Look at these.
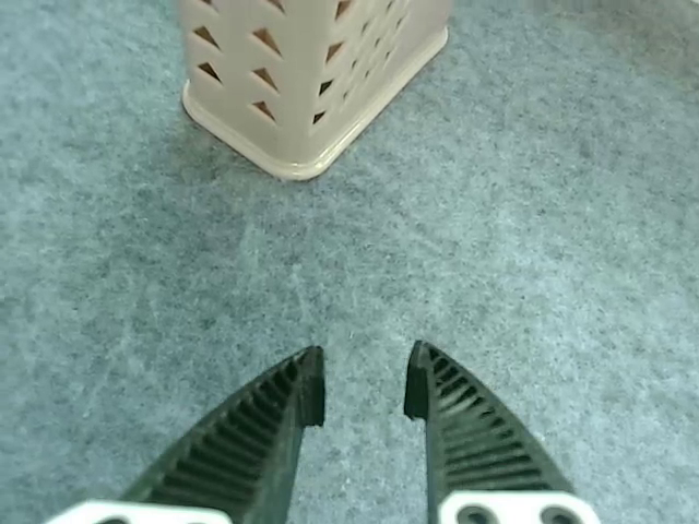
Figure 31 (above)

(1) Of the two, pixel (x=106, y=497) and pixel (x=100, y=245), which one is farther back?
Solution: Pixel (x=100, y=245).
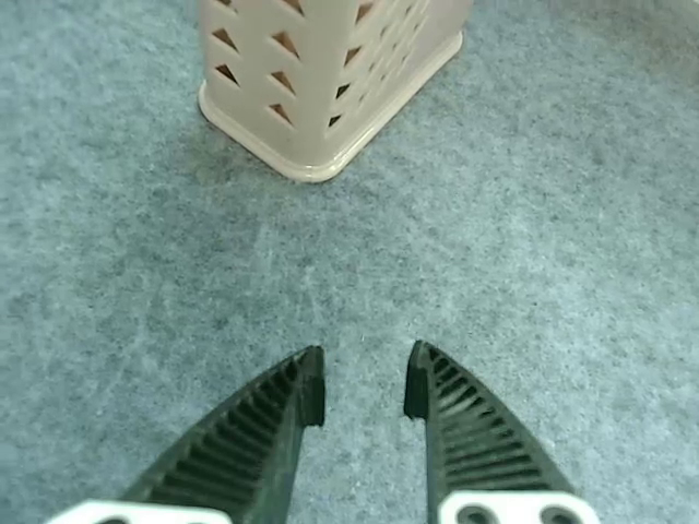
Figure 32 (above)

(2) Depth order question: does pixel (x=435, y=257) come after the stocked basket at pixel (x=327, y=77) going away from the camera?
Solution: Yes.
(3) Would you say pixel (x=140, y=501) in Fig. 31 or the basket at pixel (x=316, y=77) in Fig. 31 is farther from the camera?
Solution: The basket at pixel (x=316, y=77) in Fig. 31.
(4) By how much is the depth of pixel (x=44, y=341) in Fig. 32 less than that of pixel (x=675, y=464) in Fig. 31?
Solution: 2.7 cm.
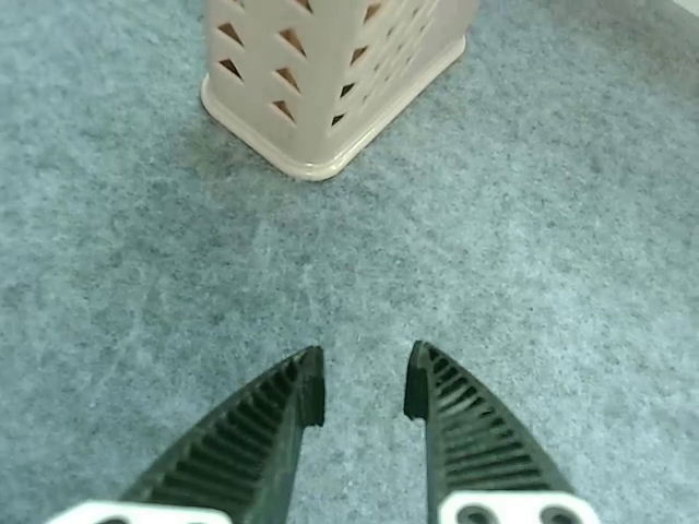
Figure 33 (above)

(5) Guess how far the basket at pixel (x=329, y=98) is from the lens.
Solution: Roughly 17.2 cm.
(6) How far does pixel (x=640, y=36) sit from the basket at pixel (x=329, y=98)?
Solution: Roughly 25.8 cm.
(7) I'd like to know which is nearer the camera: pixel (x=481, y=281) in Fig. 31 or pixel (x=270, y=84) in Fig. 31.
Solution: Pixel (x=270, y=84) in Fig. 31.
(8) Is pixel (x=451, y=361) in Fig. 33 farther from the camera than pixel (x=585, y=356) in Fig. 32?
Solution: No.
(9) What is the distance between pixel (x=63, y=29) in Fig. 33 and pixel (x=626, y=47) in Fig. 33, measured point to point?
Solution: Roughly 31.2 cm.
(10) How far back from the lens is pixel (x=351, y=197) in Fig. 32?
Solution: Roughly 21.0 cm.
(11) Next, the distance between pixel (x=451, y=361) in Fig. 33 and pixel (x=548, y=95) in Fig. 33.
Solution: Roughly 21.1 cm.
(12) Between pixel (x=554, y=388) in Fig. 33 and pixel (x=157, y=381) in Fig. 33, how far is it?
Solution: Roughly 14.6 cm.
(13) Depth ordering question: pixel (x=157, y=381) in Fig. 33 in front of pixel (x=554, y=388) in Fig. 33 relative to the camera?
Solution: Yes.
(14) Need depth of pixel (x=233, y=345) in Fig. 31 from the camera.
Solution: Roughly 17.3 cm.
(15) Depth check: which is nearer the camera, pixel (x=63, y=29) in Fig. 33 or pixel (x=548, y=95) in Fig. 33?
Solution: Pixel (x=63, y=29) in Fig. 33.
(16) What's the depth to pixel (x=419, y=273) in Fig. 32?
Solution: Roughly 20.1 cm.
